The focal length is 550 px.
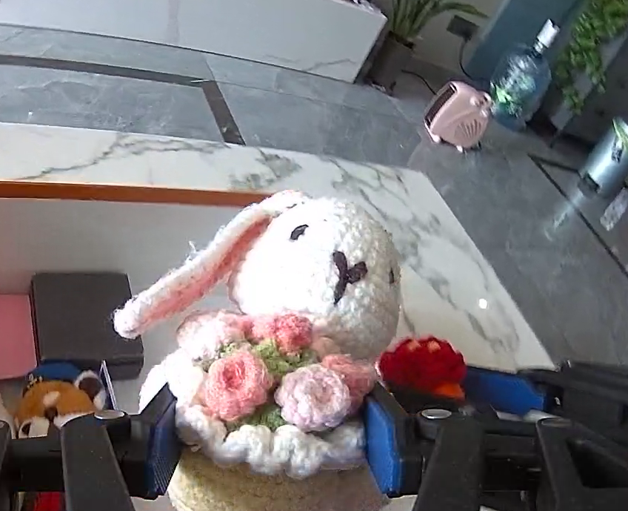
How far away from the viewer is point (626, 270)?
2.139 meters

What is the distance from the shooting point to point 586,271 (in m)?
1.903

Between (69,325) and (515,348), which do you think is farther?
(515,348)

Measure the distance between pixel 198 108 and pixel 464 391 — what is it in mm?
1396

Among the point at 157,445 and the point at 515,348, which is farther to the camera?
the point at 515,348

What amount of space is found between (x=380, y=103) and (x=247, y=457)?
2.083m

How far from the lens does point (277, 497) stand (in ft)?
0.408

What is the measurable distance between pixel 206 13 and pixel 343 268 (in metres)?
1.727

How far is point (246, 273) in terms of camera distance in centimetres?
16.4

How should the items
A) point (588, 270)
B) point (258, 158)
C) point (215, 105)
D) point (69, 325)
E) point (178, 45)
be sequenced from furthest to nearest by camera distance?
point (588, 270) > point (178, 45) > point (215, 105) > point (258, 158) > point (69, 325)

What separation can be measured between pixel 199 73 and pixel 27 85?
56.3cm

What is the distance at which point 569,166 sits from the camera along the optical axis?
2.723 m

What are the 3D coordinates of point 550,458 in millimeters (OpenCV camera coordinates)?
(39, 33, 81)

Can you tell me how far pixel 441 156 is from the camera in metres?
1.990

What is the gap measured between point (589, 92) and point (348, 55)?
1431mm

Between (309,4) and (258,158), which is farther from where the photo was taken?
(309,4)

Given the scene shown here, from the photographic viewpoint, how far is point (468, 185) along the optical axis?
1.912 metres

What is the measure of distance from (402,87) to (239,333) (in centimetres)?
232.9

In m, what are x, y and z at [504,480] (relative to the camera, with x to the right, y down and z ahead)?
(0.035, 0.040, 0.090)

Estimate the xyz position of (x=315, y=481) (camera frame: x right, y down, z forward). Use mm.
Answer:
(1, 55, 128)

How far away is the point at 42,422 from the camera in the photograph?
261 mm

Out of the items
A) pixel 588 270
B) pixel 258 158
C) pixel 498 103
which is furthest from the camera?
pixel 498 103

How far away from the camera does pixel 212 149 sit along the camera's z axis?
620mm
